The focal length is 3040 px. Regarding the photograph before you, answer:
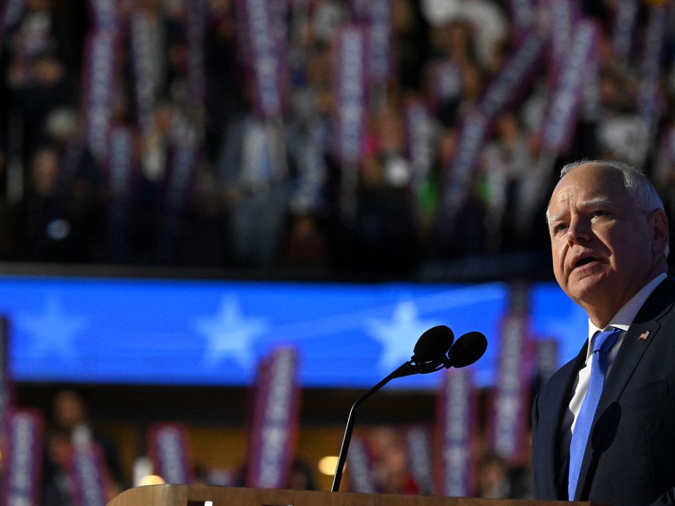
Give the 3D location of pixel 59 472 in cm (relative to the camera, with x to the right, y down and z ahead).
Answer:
(-129, 102, 1416)

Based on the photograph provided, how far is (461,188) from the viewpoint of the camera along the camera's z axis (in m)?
15.1

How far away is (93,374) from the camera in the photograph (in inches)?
580

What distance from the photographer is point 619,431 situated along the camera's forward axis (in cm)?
377

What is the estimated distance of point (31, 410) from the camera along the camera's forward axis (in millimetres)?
14490

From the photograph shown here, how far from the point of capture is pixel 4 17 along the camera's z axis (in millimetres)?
16747

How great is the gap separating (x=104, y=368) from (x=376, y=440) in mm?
1387

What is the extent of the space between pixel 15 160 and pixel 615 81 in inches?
122

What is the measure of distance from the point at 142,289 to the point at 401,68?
2.53 metres

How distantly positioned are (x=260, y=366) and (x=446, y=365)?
1065cm

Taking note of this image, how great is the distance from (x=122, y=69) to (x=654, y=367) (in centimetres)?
1262

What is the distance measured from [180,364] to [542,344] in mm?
1814

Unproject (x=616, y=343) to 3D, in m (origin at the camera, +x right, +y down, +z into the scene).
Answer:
(0.37, 0.12, 4.05)

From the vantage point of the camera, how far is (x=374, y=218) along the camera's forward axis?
49.5 ft

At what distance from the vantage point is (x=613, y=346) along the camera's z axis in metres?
4.05

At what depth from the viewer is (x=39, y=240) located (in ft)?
48.6

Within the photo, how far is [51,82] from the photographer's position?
1597cm

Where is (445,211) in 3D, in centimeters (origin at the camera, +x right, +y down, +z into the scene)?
(54, -21, 1515)
